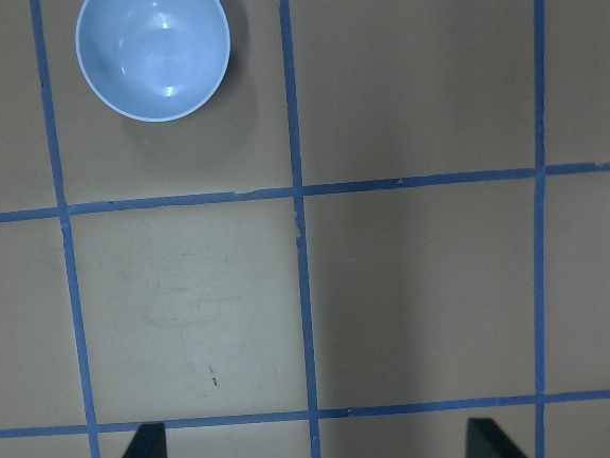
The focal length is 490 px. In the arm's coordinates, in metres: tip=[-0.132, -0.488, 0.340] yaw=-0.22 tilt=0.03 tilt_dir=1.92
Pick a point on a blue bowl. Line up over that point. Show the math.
Blue bowl: pixel (152, 57)
Spot straight below the gripper: (294, 280)
Error right in the picture ≈ -0.133 m
Error up in the picture ≈ 0.221 m
Picture right, in the arm's axes = (cos(yaw), sin(yaw)) = (cos(-0.22), sin(-0.22)) = (0.976, -0.218)
Picture up, in the arm's axes = (-sin(yaw), cos(yaw)) = (0.218, 0.976)
Move = error right × picture right + error up × picture up = -0.133 × (0.976, -0.218) + 0.221 × (0.218, 0.976) = (-0.082, 0.245) m
Goal = tip + move = (-0.132, -0.488) + (-0.082, 0.245) = (-0.214, -0.243) m
Length of the move = √((-0.082)² + 0.245²) = 0.258 m
Already lined up (within 0.02 m)? 0.258 ≥ 0.02, so no
